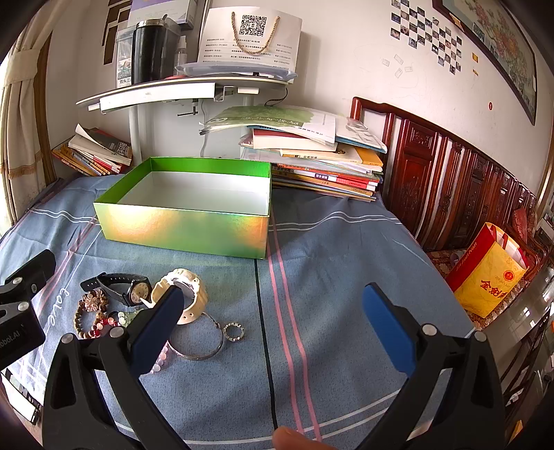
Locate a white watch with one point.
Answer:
[187, 294]

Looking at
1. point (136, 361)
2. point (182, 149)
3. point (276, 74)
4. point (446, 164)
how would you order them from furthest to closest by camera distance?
point (446, 164) > point (182, 149) > point (276, 74) > point (136, 361)

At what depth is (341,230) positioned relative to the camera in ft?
1.19

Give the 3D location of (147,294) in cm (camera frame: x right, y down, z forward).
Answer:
(-15.1, 8.3, 21.3)

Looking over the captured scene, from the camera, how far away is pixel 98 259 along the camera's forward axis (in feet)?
0.80

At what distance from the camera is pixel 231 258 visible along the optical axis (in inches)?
11.49

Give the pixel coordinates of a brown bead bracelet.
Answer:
(87, 312)

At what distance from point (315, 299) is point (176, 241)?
202mm

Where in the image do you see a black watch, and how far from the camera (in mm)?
[121,284], 221 mm

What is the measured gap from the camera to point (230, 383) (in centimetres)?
15.3

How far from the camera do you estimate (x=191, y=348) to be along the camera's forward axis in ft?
0.58

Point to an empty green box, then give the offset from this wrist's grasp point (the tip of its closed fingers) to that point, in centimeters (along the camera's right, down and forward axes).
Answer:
[184, 228], offset (-11.9, -3.1, 13.3)

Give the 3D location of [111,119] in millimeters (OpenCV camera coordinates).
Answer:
(-550, -355, 497)

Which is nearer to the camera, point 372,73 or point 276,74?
point 276,74

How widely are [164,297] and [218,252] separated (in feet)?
0.67

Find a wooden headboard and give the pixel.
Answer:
[457,187]

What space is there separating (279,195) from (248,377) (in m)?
0.35

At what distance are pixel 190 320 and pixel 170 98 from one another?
34.0cm

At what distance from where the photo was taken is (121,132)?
1.743ft

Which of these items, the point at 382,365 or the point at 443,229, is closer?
the point at 382,365

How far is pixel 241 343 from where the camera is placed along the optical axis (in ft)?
0.63

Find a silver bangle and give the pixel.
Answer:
(204, 339)

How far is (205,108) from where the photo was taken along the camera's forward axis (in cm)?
54.3
